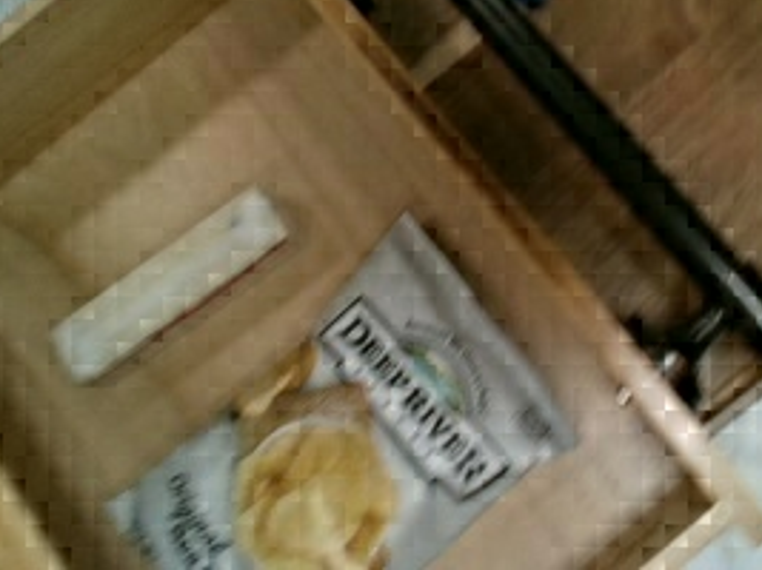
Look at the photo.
Do you think the small pale wooden block at pixel <166, 283> is too wide for the gripper fingers if they open to 70mm? Reply YES or NO. NO
Would a person carrying the small pale wooden block at pixel <166, 283> over to the chip bag at pixel <361, 471> have to move it toward the right or the left side of the photo? right
Compared with the small pale wooden block at pixel <166, 283>, is the thin black bar down or up in the picture? up
